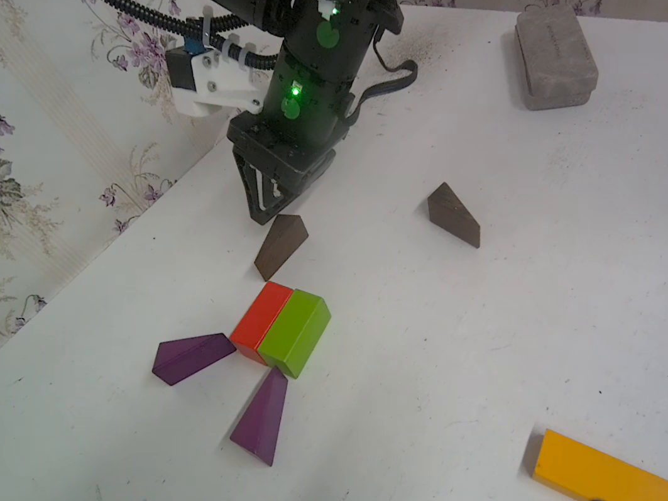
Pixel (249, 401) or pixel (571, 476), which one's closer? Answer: pixel (571, 476)
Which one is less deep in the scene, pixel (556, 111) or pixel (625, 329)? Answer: pixel (625, 329)
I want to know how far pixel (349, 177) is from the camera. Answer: 0.486 meters
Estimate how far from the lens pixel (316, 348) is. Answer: 0.360 meters
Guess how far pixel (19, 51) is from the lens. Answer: 0.461 meters
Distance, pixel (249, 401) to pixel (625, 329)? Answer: 0.296 meters
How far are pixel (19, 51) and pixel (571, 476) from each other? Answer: 0.590 meters
